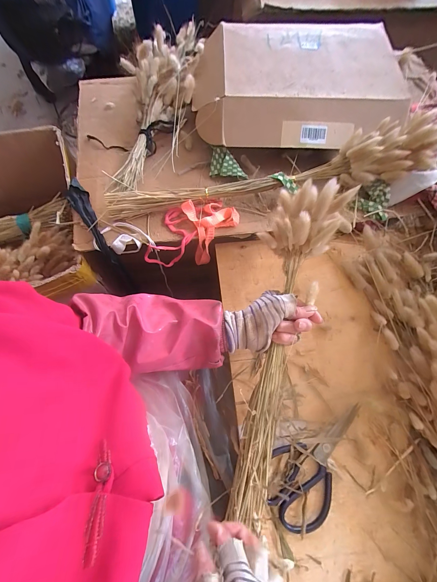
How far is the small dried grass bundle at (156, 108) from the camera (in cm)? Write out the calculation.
Opposite edges: (159, 24), (120, 191)
Physical size ≈ 35.6 cm
Apparent size = √((159 - 120)² + (191 - 24)²) = 171 px
Focal length ≈ 250 px
Distance from the camera = focal length × physical size / apparent size = 250 × 35.6 / 171 = 52.0 cm
